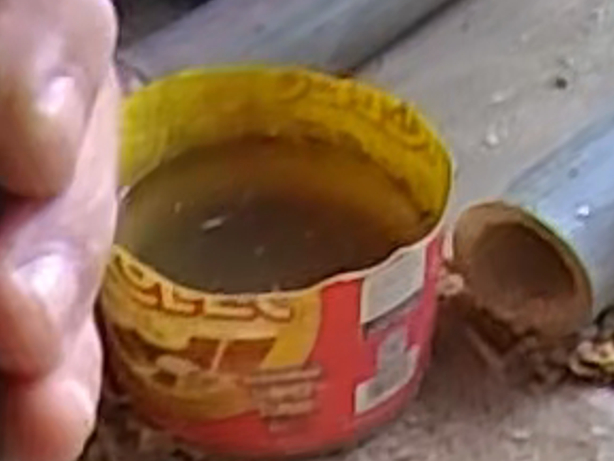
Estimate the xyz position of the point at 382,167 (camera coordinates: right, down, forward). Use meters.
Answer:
(0.033, -0.027, 0.625)

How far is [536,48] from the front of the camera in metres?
0.762

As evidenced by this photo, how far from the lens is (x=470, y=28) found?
0.777 meters

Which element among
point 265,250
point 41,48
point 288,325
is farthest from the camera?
point 265,250

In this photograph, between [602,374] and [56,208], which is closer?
[56,208]

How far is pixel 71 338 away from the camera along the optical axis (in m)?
0.166

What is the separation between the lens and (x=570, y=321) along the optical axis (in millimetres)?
622

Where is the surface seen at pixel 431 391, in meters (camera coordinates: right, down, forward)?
(0.054, 0.069, 0.615)

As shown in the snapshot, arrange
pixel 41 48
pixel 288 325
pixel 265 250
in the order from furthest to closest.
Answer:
1. pixel 265 250
2. pixel 288 325
3. pixel 41 48

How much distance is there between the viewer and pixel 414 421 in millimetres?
601

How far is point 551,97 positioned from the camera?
0.740 metres

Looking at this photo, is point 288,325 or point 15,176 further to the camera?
point 288,325

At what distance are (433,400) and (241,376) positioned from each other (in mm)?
99

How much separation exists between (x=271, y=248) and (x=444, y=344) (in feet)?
0.300

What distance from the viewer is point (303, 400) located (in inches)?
22.22

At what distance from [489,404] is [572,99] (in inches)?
7.99

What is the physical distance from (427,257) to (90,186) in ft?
1.294

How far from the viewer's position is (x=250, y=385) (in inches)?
21.96

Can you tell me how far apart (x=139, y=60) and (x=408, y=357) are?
0.206 metres

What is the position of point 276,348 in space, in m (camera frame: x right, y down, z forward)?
(-0.012, 0.045, 0.543)

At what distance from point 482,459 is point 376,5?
253mm

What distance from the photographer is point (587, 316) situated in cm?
61.8
